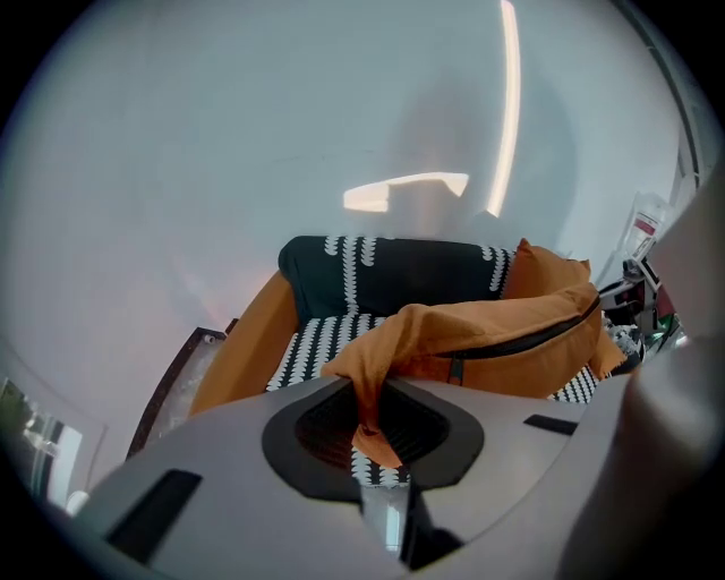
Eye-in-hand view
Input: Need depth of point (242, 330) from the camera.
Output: I'd estimate 421 mm.
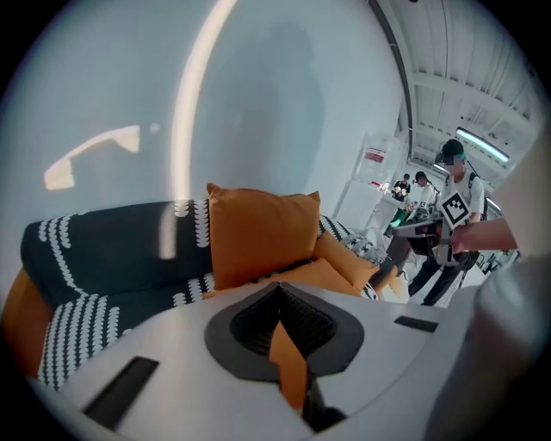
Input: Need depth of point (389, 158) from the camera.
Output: I'd estimate 821 mm.
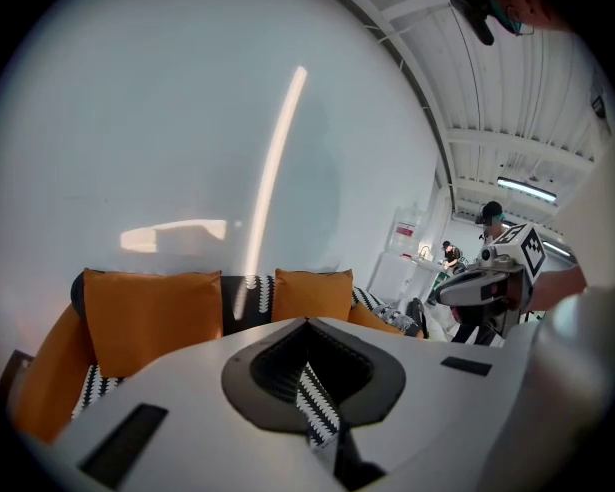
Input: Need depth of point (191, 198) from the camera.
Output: I'd estimate 463 mm.
